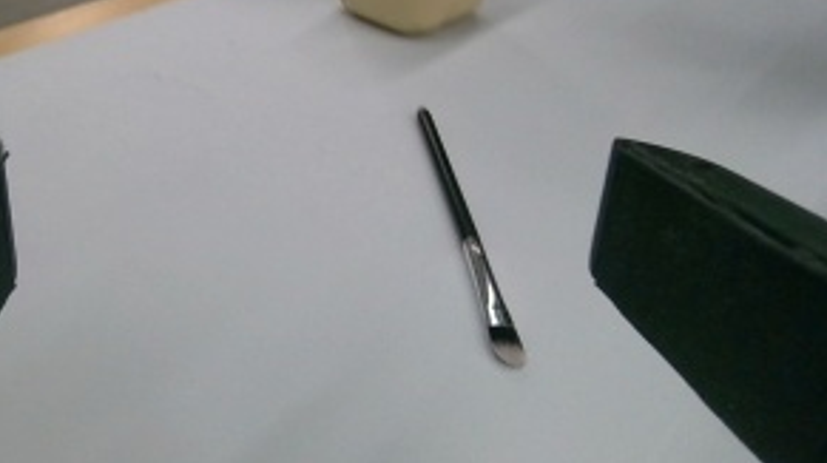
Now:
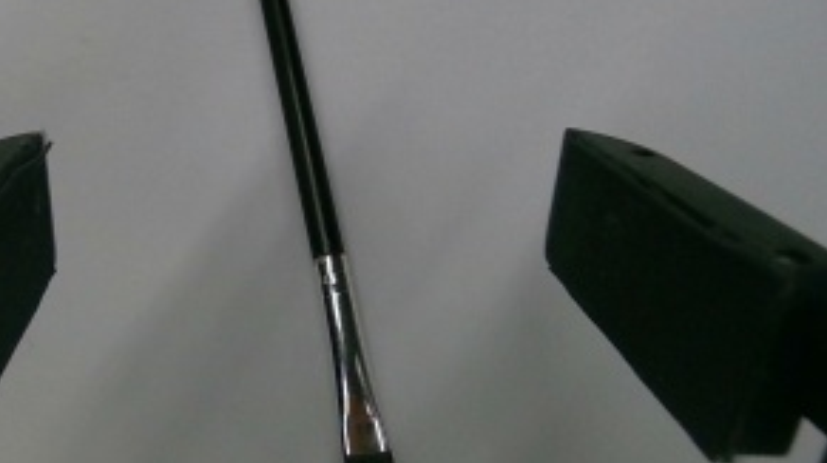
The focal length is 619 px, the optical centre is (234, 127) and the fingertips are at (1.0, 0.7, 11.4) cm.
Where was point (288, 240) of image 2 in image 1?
[436, 241]
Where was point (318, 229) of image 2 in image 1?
[464, 225]
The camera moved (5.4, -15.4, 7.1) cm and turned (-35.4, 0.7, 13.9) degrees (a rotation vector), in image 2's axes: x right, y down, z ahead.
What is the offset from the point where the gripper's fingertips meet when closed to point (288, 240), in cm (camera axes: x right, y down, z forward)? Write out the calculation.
In image 1: (436, 241)
Lens distortion: small
With the camera's turn undone = (436, 241) rotated by (35.4, -0.7, -13.9) degrees = (422, -217)
Parallax in y = -217 - 240 = -457 px
Pixels from centre = -217 - 127 = -344 px
Depth = (focal length × move down - pixels from centre × move ahead) / parallax = (619 × (-15.4) - (-344) × 7.1) / (-457) = (-9532.6 - (-2442.4)) / (-457) = -7090.2 / (-457) = 15.5 cm
Right of the camera = (x - centre x) × depth / focal length = (288 - 234) × 15.5 / 619 = 1.4 cm
Down from the camera = (y - centre y) × depth / focal length = (240 - 127) × 15.5 / 619 = 2.8 cm
From the fingertips = (right, down, depth) - fingertips = (1.4, 2.8, 15.5) - (1.0, 0.7, 11.4) = (0.4, 2.1, 4.1) cm
Between the fingers? no
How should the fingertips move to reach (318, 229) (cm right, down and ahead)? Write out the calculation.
In image 1: (464, 225)
Lens distortion: small
With the camera's turn undone = (464, 225) rotated by (35.4, -0.7, -13.9) degrees = (453, -246)
Parallax in y = -246 - 229 = -475 px
Pixels from centre = -246 - 127 = -373 px
Depth = (focal length × move down - pixels from centre × move ahead) / parallax = (619 × (-15.4) - (-373) × 7.1) / (-475) = (-9532.6 - (-2648.3)) / (-475) = -6884.3 / (-475) = 14.5 cm
Right of the camera = (x - centre x) × depth / focal length = (318 - 234) × 14.5 / 619 = 2.0 cm
Down from the camera = (y - centre y) × depth / focal length = (229 - 127) × 14.5 / 619 = 2.4 cm
From the fingertips = (right, down, depth) - fingertips = (2.0, 2.4, 14.5) - (1.0, 0.7, 11.4) = (1.0, 1.7, 3.1) cm
Between the fingers? no
